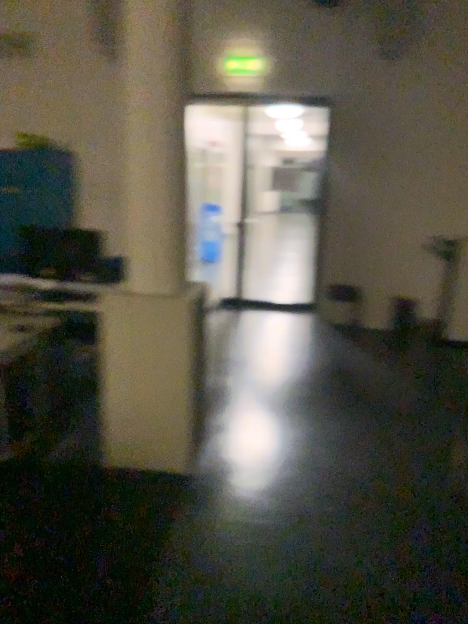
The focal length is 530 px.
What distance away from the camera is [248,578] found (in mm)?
2094

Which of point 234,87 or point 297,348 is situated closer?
point 234,87

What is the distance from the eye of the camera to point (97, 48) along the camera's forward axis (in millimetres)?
2414

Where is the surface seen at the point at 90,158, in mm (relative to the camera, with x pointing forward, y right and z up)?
(2520, -681, 700)

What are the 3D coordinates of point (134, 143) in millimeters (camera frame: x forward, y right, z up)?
(2535, -475, 774)

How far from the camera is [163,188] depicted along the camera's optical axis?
263 cm

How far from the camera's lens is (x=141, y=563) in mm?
2143

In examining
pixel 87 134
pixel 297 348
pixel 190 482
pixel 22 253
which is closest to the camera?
pixel 87 134

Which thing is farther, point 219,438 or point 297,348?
point 297,348

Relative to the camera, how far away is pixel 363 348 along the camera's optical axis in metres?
4.91

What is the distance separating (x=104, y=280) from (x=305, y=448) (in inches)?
59.1

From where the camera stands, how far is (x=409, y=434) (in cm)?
331

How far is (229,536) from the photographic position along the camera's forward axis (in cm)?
232

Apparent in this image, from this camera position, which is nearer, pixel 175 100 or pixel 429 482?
pixel 175 100

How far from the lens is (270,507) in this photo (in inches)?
99.6

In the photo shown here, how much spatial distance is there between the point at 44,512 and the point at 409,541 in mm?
1669

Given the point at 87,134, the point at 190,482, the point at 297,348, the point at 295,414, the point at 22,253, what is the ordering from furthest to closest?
1. the point at 297,348
2. the point at 295,414
3. the point at 22,253
4. the point at 190,482
5. the point at 87,134

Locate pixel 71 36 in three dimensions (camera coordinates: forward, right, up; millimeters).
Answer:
(2393, -735, 1216)

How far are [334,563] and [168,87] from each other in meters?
2.23

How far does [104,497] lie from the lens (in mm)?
2584

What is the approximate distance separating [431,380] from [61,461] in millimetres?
2819

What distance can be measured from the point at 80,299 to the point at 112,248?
0.84m

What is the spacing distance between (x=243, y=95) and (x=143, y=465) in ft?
6.53
